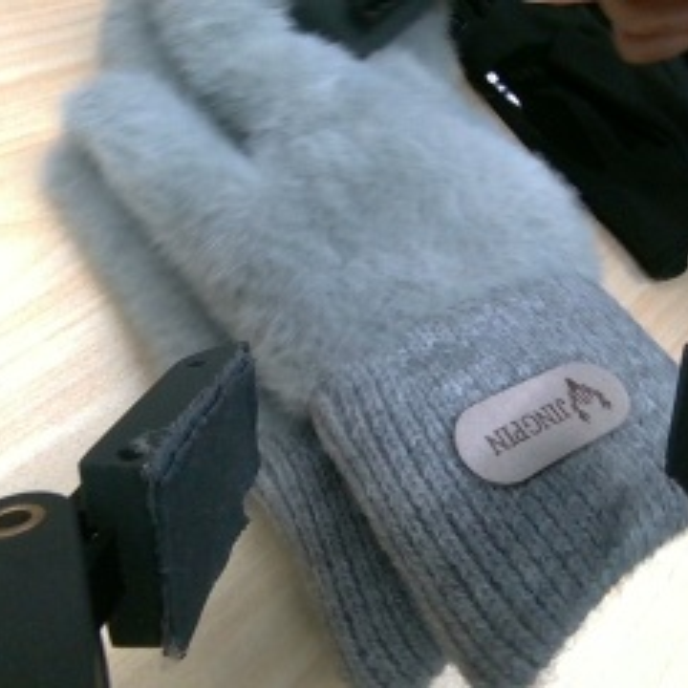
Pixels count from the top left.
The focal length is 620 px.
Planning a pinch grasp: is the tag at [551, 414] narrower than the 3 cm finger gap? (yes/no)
yes

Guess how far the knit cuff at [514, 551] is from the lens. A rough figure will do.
12 cm

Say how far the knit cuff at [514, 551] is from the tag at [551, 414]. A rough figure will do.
3 cm

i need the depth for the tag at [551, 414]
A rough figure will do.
13 cm

